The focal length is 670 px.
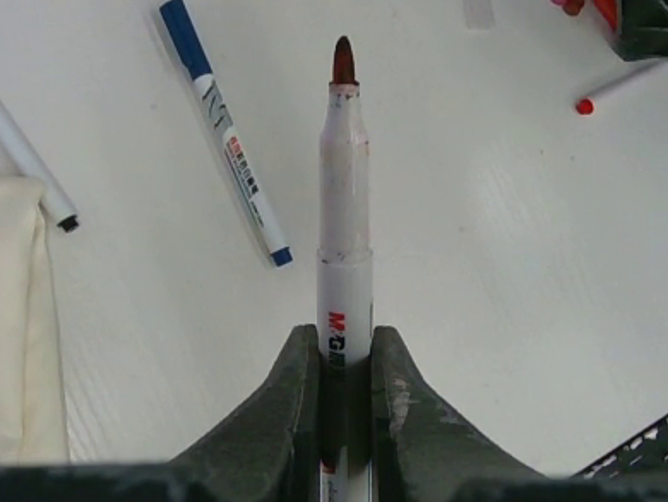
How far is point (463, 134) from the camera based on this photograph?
0.368m

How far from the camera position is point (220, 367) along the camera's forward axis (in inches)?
12.63

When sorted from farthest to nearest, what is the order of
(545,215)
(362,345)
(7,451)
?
(545,215) → (7,451) → (362,345)

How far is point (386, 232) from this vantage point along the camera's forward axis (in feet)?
1.149

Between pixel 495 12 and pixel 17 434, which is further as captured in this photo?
pixel 495 12

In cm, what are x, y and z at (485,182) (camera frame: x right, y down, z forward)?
(8.4, -3.8, 36.9)

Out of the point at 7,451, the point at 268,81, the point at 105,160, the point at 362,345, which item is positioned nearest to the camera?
the point at 362,345

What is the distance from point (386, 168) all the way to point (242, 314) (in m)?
0.107

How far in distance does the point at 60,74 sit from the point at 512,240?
0.807 ft

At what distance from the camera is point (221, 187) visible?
0.330 metres

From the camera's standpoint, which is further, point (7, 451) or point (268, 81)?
point (268, 81)

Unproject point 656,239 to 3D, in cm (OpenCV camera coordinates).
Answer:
(19.5, -0.7, 39.5)

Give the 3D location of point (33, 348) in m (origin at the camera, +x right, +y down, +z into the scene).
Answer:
(-0.129, 0.042, 0.290)

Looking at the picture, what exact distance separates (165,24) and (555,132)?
22.3 cm

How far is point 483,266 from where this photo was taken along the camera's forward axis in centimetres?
36.3

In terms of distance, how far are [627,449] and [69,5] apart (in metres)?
0.376

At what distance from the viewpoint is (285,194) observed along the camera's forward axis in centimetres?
33.8

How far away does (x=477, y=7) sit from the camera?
0.379m

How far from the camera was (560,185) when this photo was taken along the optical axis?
38.1 centimetres

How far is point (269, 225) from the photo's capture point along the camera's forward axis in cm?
32.5

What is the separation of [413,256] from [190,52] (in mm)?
151

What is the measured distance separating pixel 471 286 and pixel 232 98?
160 mm
